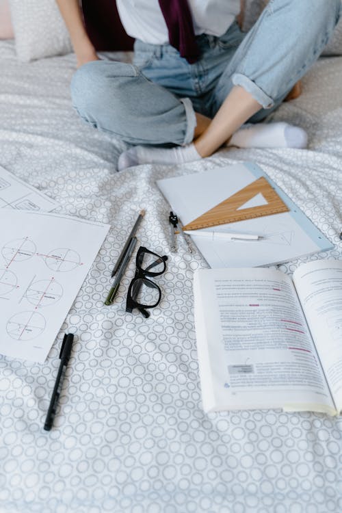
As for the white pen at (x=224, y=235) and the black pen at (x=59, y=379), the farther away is the white pen.
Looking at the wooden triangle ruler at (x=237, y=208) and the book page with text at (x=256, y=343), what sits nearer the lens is the book page with text.
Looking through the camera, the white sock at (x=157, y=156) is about 1.246 m away.
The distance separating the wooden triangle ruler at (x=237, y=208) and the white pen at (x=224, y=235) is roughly 0.080 m.
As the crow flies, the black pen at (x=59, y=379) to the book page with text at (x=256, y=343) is 0.263 m.
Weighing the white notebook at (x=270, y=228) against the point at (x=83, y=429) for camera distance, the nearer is the point at (x=83, y=429).
